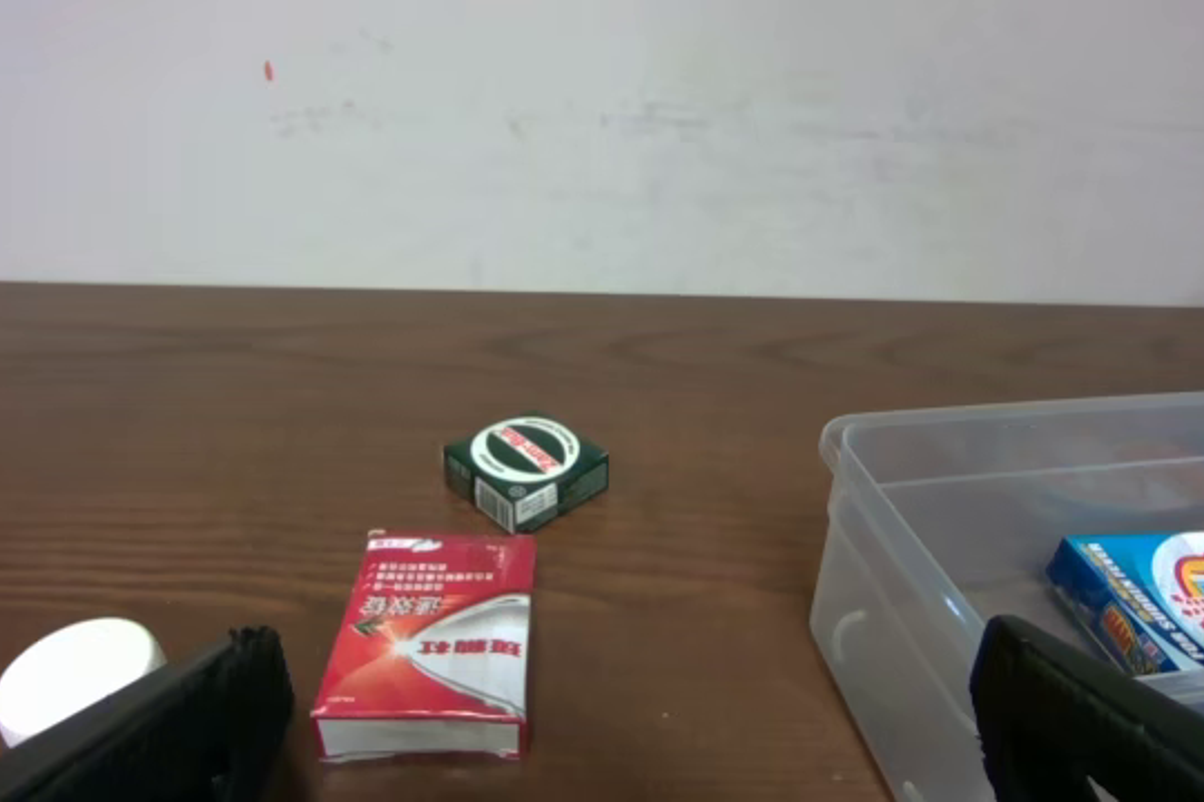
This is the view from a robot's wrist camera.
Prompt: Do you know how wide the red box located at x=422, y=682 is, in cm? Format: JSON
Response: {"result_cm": 6.9}

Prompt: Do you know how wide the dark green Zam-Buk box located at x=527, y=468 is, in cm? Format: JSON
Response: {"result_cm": 7.0}

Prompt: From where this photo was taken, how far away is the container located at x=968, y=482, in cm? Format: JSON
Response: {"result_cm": 30.9}

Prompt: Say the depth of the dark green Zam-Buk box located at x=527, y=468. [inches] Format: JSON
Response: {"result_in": 14.3}

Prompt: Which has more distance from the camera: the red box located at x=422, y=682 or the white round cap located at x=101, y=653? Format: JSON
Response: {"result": "red box"}

